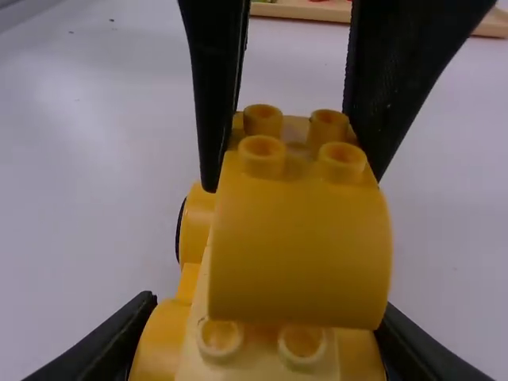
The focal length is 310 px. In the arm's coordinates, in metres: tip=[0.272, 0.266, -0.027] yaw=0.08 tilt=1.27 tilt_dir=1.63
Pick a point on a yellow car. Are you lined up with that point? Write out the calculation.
Yellow car: at (259, 362)
Where the gripper would land, going straight down: (257, 308)
Gap right in the picture ≈ -0.002 m
Gap up in the picture ≈ -0.024 m
Picture right, in the arm's axes = (cos(yaw), sin(yaw)) = (cos(0.08), sin(0.08)) = (0.997, 0.080)
Picture up, in the arm's axes = (-sin(yaw), cos(yaw)) = (-0.080, 0.997)
Move = gap right × picture right + gap up × picture up = -0.002 × (0.997, 0.080) + (-0.024) × (-0.080, 0.997) = (0.000, -0.024) m
New position = tip + move = (0.272, 0.266) + (0.000, -0.024) = (0.272, 0.242) m
Distance to move = √(0.000² + (-0.024)²) = 0.024 m
Lined up (within 0.02 m)? 0.024 ≥ 0.02, so no
